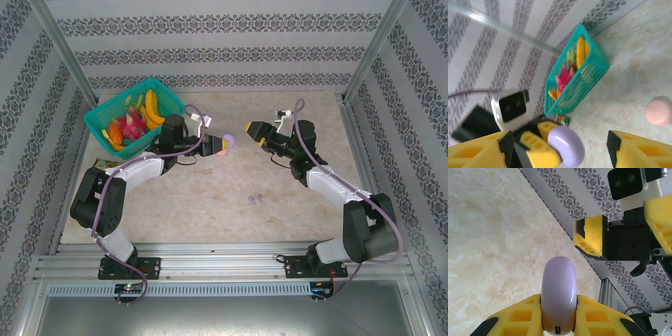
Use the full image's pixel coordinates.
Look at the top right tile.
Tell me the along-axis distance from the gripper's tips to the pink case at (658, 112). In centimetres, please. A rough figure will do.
approximately 14cm
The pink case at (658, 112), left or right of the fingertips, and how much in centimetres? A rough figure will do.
right: 18cm
